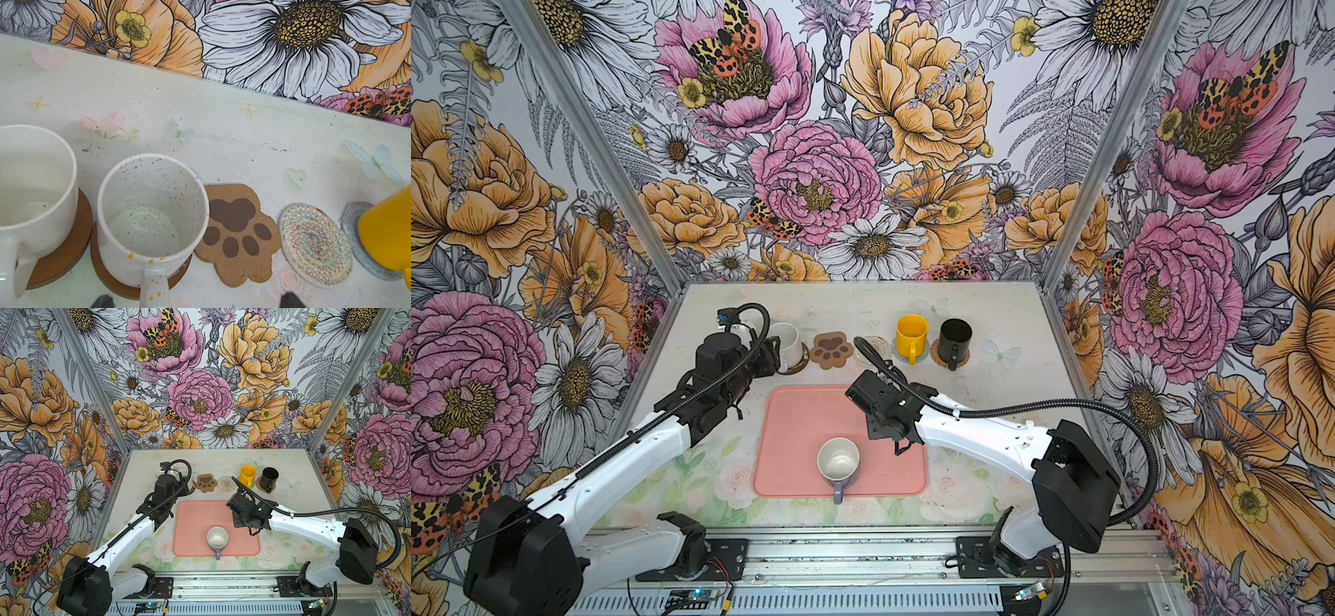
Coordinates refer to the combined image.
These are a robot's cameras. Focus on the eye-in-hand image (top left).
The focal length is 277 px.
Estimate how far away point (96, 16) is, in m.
0.445
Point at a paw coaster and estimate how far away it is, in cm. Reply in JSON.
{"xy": [236, 234], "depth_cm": 33.8}
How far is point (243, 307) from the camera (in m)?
0.299
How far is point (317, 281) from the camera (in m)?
0.335
